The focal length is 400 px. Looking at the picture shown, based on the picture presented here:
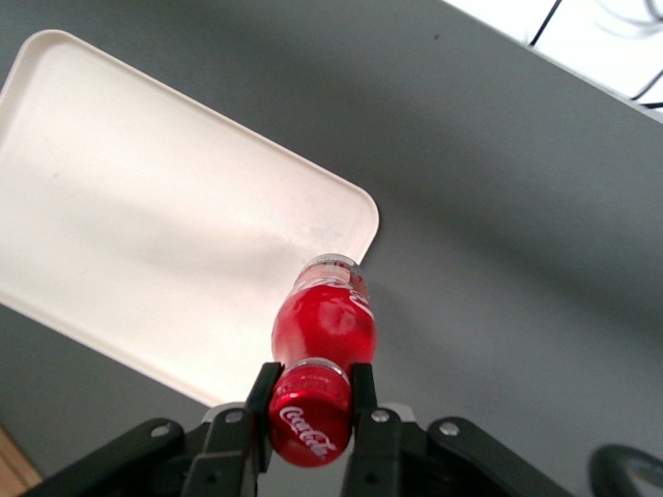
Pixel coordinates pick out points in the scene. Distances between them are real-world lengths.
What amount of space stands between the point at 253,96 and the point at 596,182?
36.2 cm

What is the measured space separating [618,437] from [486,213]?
0.291 metres

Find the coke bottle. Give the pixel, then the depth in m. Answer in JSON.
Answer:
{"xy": [323, 322], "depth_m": 0.162}

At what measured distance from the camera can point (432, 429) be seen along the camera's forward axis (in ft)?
0.344

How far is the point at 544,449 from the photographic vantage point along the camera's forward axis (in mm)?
434

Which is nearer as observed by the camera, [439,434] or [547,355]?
[439,434]

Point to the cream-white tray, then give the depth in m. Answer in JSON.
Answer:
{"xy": [146, 217], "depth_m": 0.400}

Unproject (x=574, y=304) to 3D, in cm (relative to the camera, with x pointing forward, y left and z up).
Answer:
(42.1, -25.3, -6.0)

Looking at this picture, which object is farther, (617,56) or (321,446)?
(617,56)

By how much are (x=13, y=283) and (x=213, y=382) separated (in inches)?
8.89

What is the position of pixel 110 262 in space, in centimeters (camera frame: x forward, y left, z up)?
(40.2, 22.9, -1.4)

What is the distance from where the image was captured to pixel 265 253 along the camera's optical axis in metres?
0.406

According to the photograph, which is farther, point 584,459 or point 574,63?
point 584,459

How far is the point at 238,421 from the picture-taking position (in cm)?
10.7

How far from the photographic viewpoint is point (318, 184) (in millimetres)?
401

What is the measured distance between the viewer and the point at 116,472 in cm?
8.8

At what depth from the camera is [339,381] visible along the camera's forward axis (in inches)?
4.84

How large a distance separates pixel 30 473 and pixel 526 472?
520 mm

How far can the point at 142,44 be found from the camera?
38.6cm
